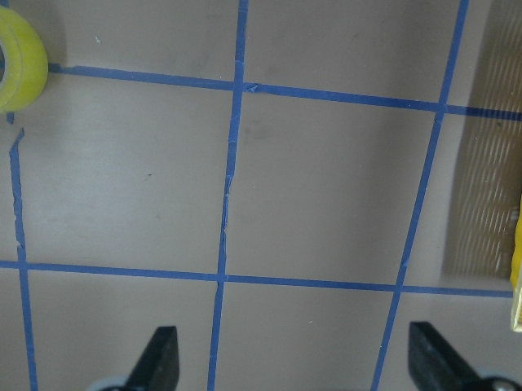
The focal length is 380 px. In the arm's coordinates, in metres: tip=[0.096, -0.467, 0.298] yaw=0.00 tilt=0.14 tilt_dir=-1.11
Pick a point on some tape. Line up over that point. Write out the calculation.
Tape: pixel (24, 79)
Going straight down, the gripper lands at: (257, 185)
Error right in the picture ≈ -0.228 m
Error up in the picture ≈ 0.123 m
Picture right, in the arm's axes = (cos(yaw), sin(yaw)) = (cos(0.00), sin(0.00)) = (1.000, 0.000)
Picture up, in the arm's axes = (-sin(yaw), cos(yaw)) = (0.000, 1.000)
Move = error right × picture right + error up × picture up = -0.228 × (1.000, 0.000) + 0.123 × (0.000, 1.000) = (-0.228, 0.123) m
New position = tip + move = (0.096, -0.467) + (-0.228, 0.123) = (-0.132, -0.344) m
Distance to move = √((-0.228)² + 0.123²) = 0.259 m
Already lined up (within 0.02 m)? 0.259 ≥ 0.02, so no
